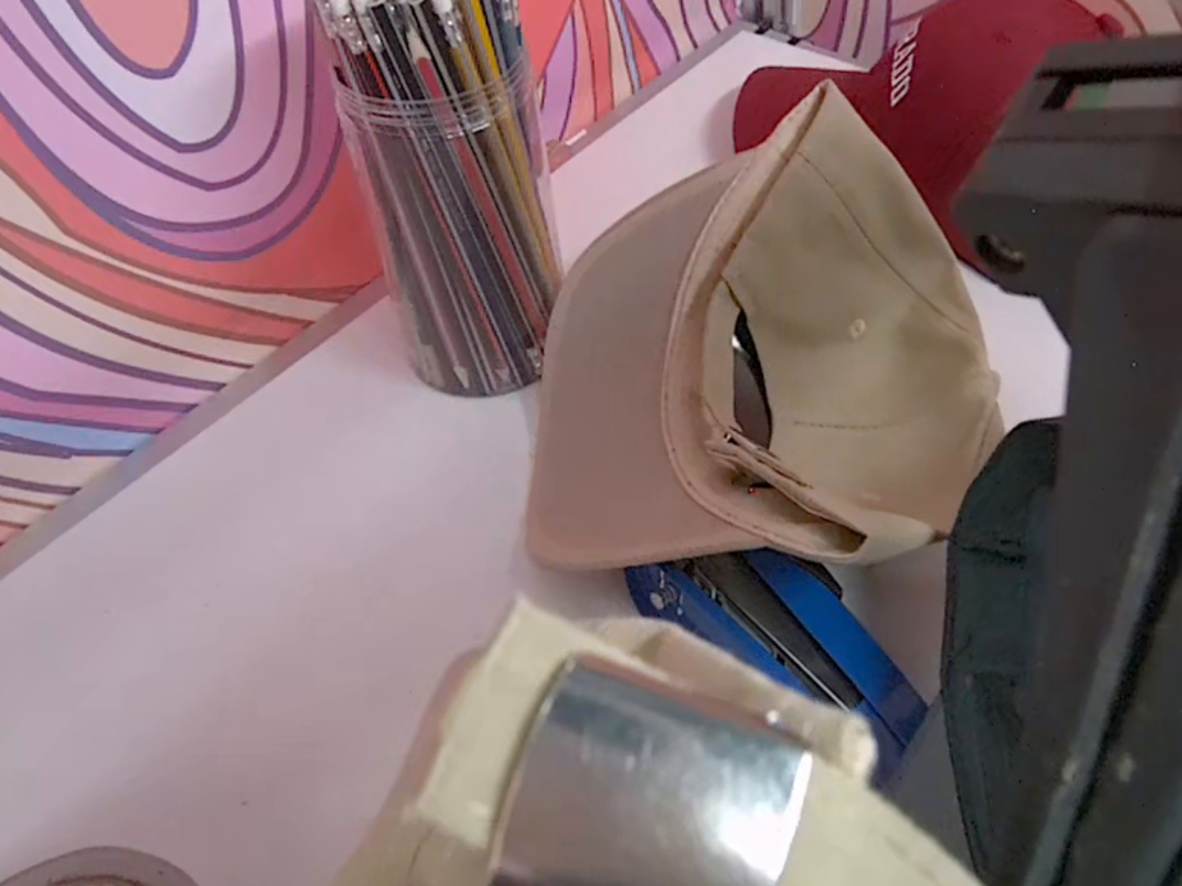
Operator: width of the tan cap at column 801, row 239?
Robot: 19.9 centimeters
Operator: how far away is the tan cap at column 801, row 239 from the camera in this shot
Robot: 45.5 centimeters
